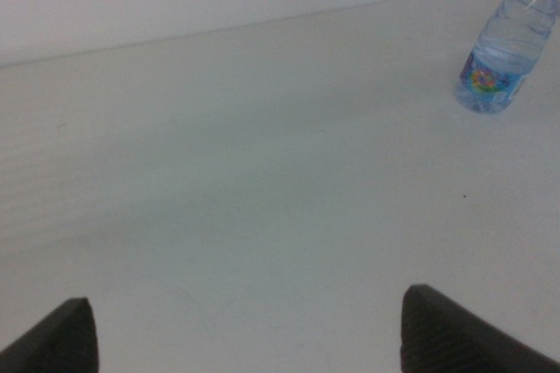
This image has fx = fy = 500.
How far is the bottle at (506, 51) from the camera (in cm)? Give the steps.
Actual size ≈ 6.3 cm
Edges: (478, 37), (534, 65)
Apparent size = √((534 - 478)² + (65 - 37)²) = 63 px
Depth = focal length · actual size / apparent size = 500 · 6.3 / 63 = 50.0 cm
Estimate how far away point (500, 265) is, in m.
0.447
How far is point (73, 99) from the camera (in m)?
0.558
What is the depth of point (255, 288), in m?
0.417
